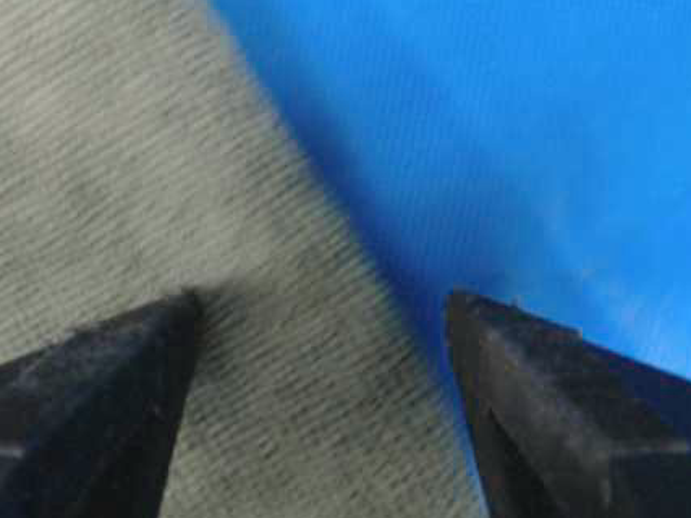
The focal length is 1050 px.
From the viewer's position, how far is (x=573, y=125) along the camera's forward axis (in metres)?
0.153

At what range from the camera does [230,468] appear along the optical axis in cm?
16.0

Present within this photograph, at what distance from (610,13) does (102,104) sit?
7.4 cm

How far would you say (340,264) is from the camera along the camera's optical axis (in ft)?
0.484

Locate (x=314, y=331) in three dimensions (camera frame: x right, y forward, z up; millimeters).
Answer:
(-4, 148, -10)

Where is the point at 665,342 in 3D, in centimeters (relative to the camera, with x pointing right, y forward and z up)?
(5.0, 16.3, -1.3)

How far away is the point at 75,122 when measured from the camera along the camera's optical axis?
143 mm

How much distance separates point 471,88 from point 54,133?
5.9 cm

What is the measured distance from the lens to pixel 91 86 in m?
0.143

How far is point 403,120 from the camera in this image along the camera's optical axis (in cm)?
15.2

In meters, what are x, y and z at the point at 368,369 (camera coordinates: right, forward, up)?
(0.003, 0.149, -0.016)

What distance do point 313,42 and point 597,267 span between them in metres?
0.053

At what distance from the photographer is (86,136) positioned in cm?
14.3

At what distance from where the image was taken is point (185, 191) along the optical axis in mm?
145

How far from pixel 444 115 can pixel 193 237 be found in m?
0.040

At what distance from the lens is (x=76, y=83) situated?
0.469 feet
